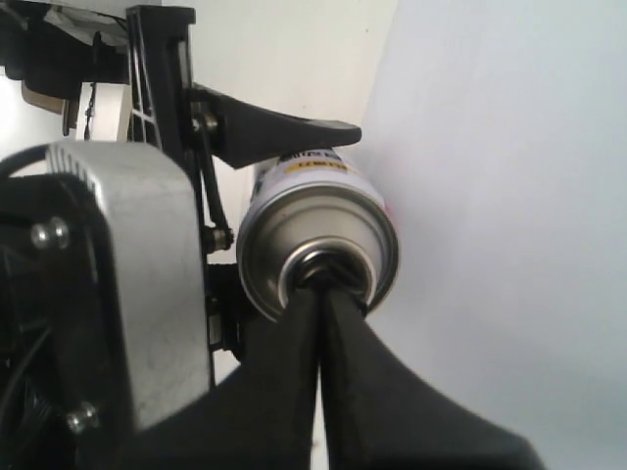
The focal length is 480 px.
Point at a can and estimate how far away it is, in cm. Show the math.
Position in the image: (316, 215)
Edge pixels: (237, 240), (393, 225)
Span in pixels = √((393 - 237)² + (240 - 225)²) = 157 px
Real span ≈ 5.1 cm
Depth = focal length · real span / span in pixels = 480 · 5.1 / 157 = 15.6 cm
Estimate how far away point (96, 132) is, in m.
1.74
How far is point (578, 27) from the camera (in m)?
0.18
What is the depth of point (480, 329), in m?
0.20
